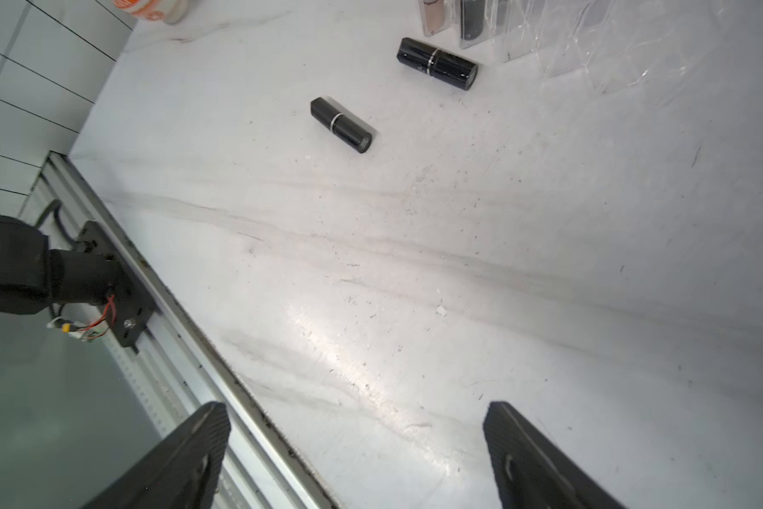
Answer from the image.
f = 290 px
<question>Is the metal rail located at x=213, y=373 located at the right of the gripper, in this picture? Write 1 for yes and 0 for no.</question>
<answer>0</answer>
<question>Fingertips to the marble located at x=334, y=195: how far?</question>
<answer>0.229 metres</answer>
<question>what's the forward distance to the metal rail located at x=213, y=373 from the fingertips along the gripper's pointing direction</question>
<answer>0.170 metres</answer>
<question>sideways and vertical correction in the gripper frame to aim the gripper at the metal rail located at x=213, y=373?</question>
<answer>left: 0.164 metres and down: 0.170 metres</answer>
